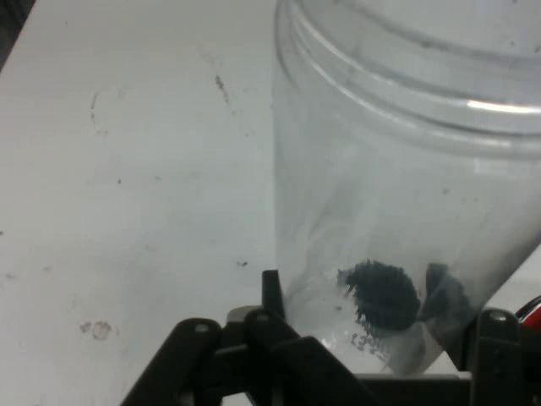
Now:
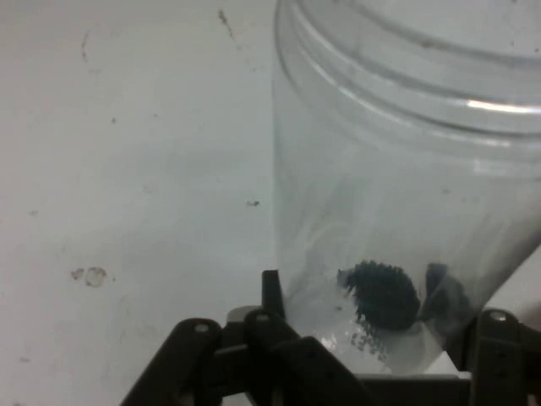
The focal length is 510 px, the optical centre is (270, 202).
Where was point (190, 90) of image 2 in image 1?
[188, 152]
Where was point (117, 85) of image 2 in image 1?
[123, 146]
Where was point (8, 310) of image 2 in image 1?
[25, 361]
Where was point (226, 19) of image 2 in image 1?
[222, 85]
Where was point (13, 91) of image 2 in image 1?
[27, 151]
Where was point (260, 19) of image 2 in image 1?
[253, 85]
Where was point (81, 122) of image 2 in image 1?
[90, 182]
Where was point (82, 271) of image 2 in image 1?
[89, 324]
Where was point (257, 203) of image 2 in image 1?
[245, 263]
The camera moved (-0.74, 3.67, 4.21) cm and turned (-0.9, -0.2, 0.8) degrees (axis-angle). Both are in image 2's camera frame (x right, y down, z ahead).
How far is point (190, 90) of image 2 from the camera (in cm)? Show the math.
Match in image 1: (188, 152)
Lens distortion: small
Corrected for the turn = (188, 152) rotated by (0.9, 0.2, -0.8) degrees = (189, 145)
Shift in y = 145 − 90 = 55 px
Pixels from centre = 145 − 202 = -57 px
Depth = (focal length × move down − pixels from centre × move ahead) ÷ shift = (510 × 3.67 − (-57) × 4.21) ÷ 55 = (1871.7 − (-239.97)) ÷ 55 = 2111.67 ÷ 55 = 38.4 cm
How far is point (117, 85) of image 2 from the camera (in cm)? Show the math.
Match in image 1: (123, 146)
Lens distortion: small
Corrected for the turn = (123, 146) rotated by (0.9, 0.2, -0.8) degrees = (124, 140)
Shift in y = 140 − 85 = 55 px
Pixels from centre = 140 − 202 = -62 px
Depth = (focal length × move down − pixels from centre × move ahead) ÷ shift = (510 × 3.67 − (-62) × 4.21) ÷ 55 = (1871.7 − (-261.02)) ÷ 55 = 2132.72 ÷ 55 = 38.8 cm
